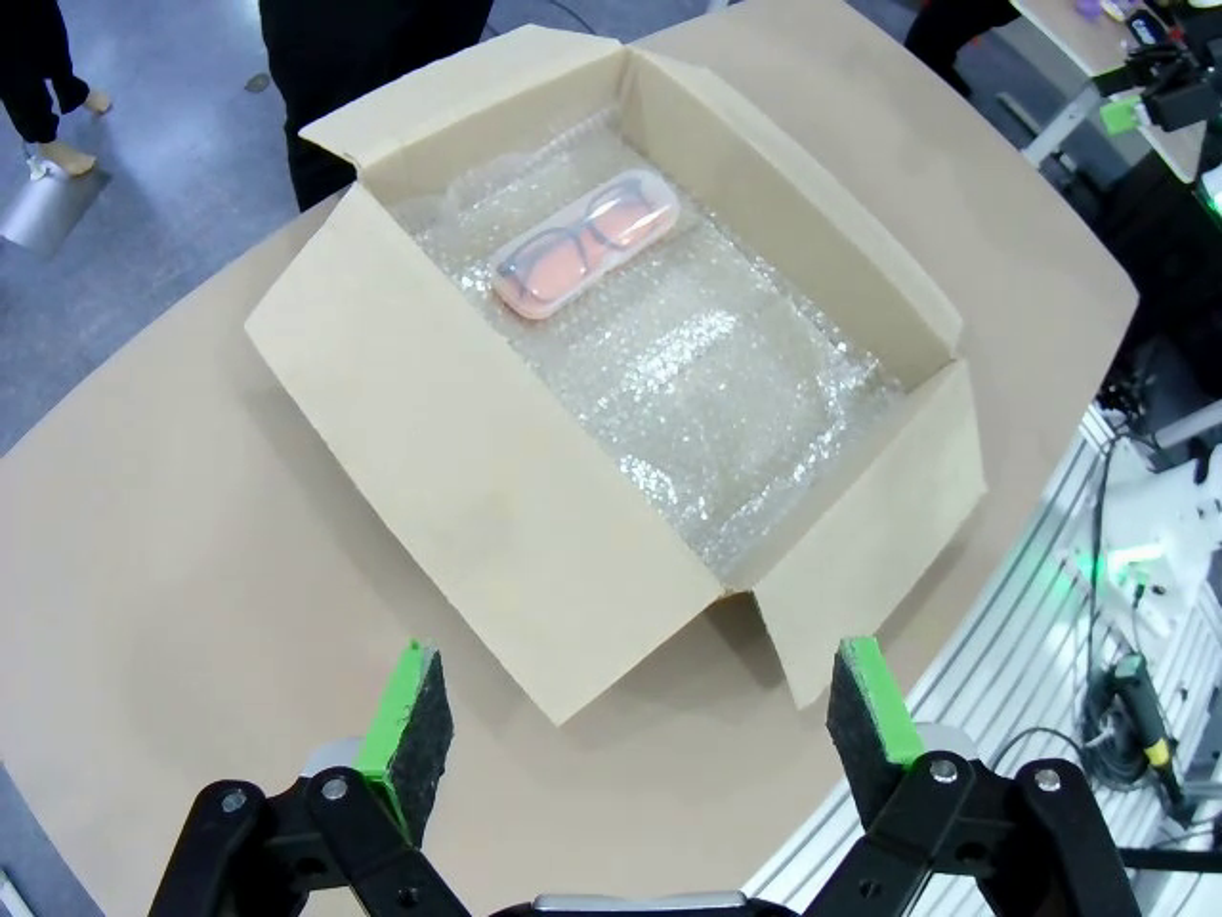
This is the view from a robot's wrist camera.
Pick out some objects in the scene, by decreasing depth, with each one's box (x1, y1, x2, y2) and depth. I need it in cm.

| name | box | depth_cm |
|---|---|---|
| clear bubble wrap | [393, 113, 903, 586] | 50.7 |
| eyeglasses | [493, 170, 678, 319] | 48.6 |
| open cardboard box | [246, 27, 983, 722] | 38.0 |

